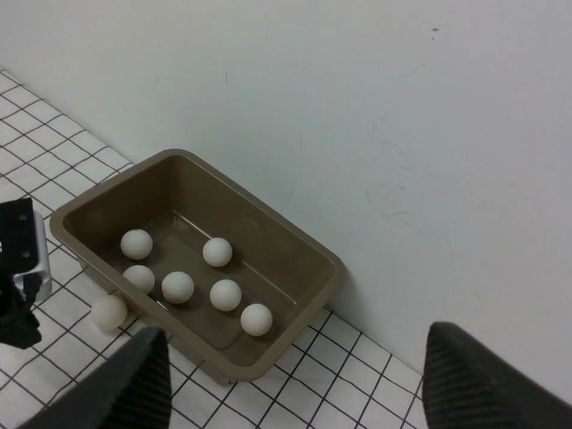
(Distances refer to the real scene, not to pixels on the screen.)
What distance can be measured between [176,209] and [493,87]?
1.532 ft

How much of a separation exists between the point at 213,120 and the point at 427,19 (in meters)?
0.31

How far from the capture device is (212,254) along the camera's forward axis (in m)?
0.72

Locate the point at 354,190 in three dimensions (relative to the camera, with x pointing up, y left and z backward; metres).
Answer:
(0.028, -0.079, -0.630)

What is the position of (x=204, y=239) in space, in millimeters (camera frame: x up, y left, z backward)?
(-36, 116, -767)

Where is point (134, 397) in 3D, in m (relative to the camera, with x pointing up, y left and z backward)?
(-0.031, 0.026, -0.092)

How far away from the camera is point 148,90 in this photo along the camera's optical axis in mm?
742

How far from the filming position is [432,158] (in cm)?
55.6

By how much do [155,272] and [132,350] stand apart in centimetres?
62.2

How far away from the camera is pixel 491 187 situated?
21.10 inches

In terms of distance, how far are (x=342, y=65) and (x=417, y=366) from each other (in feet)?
1.31

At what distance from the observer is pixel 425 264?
0.63 m

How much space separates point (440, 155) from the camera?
550 mm

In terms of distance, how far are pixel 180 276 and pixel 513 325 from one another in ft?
1.28

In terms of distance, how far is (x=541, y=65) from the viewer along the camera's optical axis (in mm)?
458

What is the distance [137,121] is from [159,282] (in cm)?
24.6

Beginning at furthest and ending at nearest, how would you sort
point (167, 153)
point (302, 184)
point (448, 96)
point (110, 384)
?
1. point (167, 153)
2. point (302, 184)
3. point (448, 96)
4. point (110, 384)

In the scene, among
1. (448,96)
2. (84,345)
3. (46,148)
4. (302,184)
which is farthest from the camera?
(46,148)

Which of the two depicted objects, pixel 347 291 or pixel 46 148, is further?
pixel 46 148

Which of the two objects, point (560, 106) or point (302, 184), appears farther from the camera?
point (302, 184)

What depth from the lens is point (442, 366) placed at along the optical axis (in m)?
0.11

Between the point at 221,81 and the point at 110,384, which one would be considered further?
the point at 221,81

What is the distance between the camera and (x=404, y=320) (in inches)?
27.00
